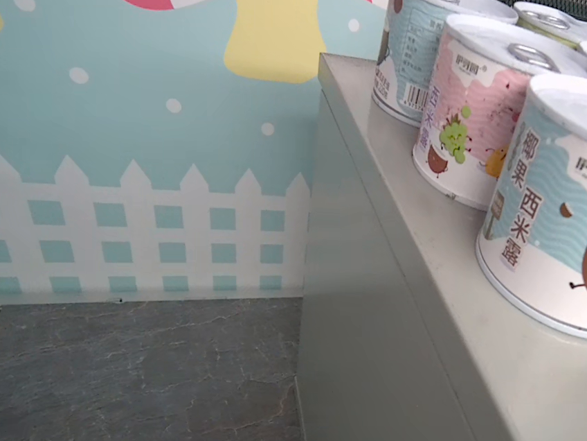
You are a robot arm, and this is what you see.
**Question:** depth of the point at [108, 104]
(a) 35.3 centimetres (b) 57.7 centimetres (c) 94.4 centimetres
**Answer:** b

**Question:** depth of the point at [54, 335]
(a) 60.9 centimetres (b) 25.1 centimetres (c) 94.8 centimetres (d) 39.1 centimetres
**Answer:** a

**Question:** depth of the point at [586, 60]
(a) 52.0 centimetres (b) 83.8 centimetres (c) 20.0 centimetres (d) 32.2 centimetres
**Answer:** c

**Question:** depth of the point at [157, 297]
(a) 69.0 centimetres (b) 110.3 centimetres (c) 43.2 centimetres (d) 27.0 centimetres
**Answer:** a

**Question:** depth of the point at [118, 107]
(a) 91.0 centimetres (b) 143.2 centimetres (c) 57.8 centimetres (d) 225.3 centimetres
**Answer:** c

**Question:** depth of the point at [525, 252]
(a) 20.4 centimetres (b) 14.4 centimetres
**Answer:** b

